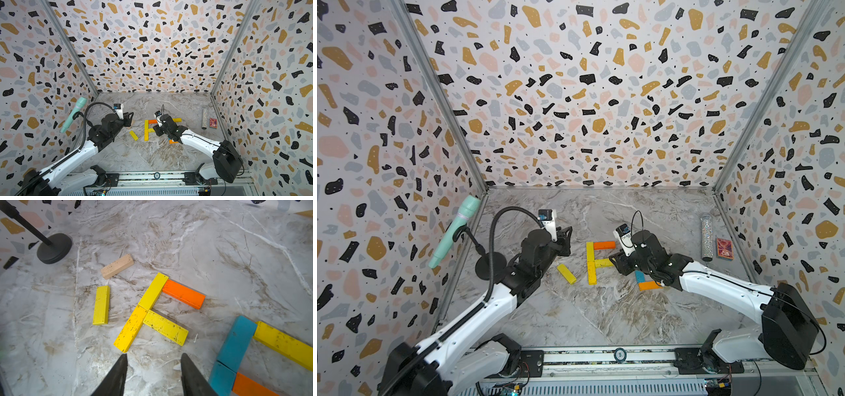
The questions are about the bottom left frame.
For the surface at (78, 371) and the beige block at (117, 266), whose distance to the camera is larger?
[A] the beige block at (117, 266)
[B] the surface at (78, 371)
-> A
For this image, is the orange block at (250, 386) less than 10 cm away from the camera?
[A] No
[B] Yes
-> A
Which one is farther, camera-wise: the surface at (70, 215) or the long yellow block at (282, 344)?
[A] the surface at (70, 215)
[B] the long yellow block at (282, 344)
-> A
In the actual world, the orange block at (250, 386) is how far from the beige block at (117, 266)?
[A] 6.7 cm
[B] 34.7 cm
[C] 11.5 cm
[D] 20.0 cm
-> B
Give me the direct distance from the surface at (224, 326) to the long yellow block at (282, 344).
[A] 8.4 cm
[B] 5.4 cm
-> A
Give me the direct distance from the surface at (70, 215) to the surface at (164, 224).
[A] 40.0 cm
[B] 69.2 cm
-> A
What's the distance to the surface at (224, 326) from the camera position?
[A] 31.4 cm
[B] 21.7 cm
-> B
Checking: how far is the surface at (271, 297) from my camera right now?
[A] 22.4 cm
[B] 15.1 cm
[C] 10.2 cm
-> A
